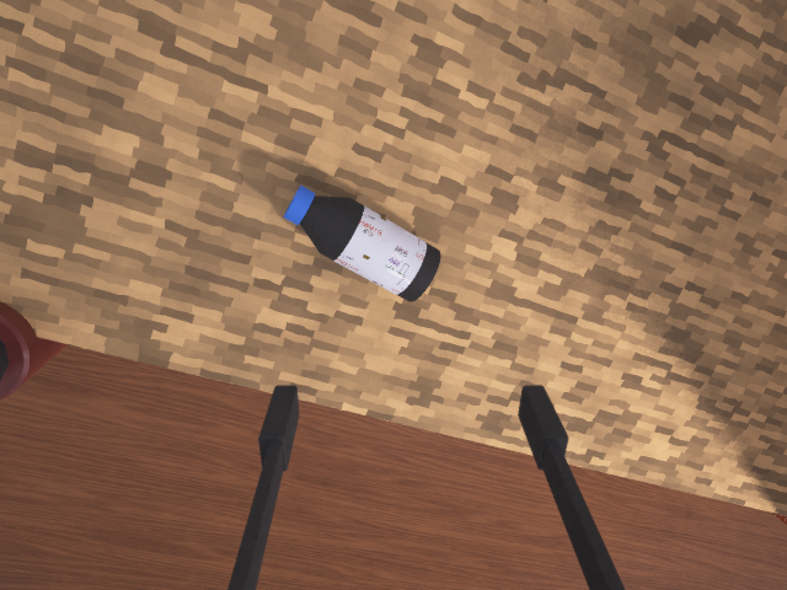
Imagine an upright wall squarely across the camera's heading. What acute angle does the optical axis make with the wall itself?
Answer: 20 deg
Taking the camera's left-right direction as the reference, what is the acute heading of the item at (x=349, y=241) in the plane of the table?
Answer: 31 deg
